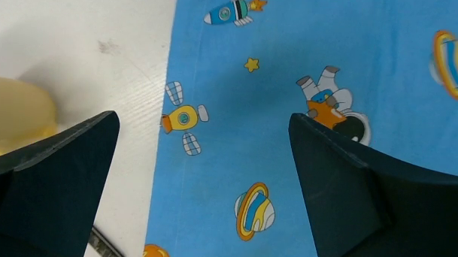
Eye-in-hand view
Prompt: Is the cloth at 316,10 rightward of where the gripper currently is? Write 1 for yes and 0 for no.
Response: 1

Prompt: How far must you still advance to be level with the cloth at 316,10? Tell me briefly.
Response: The along-axis distance from the fingertips to the cloth at 316,10 works out to 12.1 centimeters.

